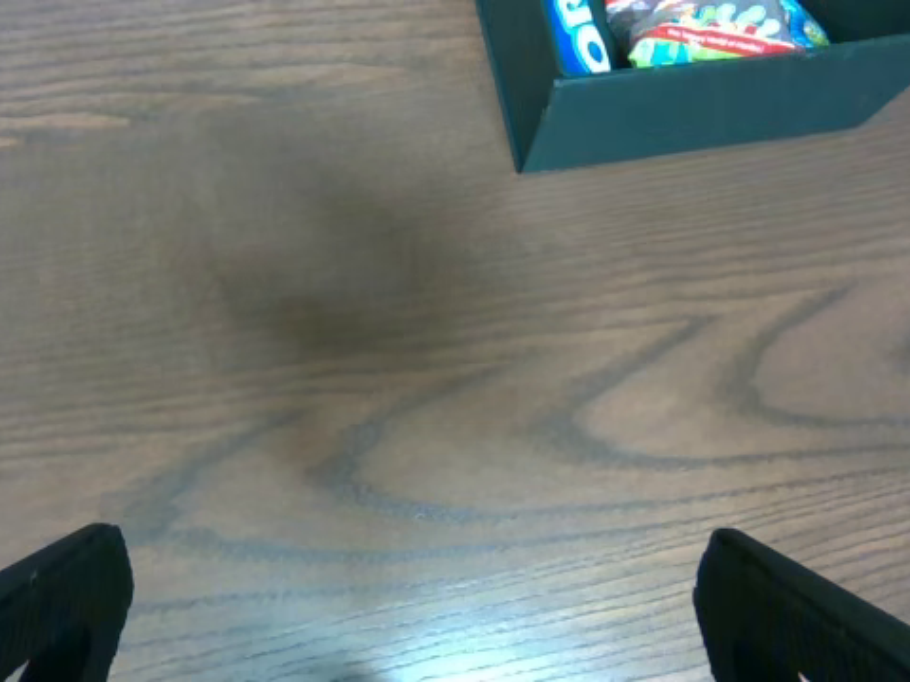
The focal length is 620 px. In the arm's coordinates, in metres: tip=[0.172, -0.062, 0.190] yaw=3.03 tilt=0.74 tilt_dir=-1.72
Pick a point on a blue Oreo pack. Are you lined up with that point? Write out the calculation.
Blue Oreo pack: pixel (579, 40)
Spot straight below the gripper: (390, 534)
Error right in the image ≈ 0.089 m
Error up in the image ≈ 0.238 m
Image right, in the arm's axes = (cos(yaw), sin(yaw)) = (cos(3.03), sin(3.03)) = (-0.994, 0.111)
Image up, in the arm's axes = (-sin(yaw), cos(yaw)) = (-0.111, -0.994)
Move = error right × image right + error up × image up = 0.089 × (-0.994, 0.111) + 0.238 × (-0.111, -0.994) = (-0.115, -0.227) m
Goal = tip + move = (0.172, -0.062) + (-0.115, -0.227) = (0.057, -0.289) m
Length of the move = √((-0.115)² + (-0.227)²) = 0.254 m
Lined up (within 0.02 m)? 0.254 ≥ 0.02, so no
